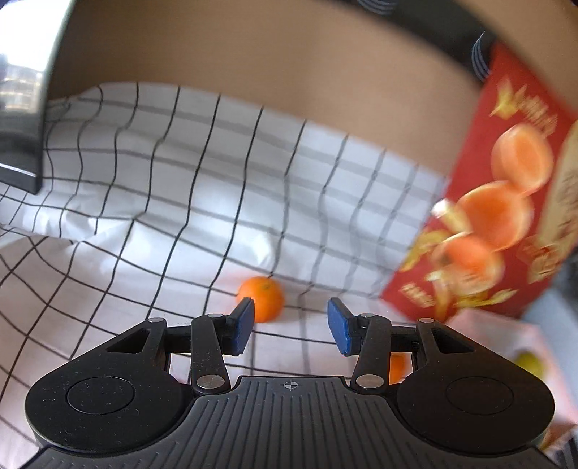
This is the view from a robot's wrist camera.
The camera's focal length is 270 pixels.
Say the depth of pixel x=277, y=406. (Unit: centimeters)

5.2

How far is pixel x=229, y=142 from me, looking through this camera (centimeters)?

27.7

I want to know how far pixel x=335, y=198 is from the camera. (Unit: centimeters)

31.2

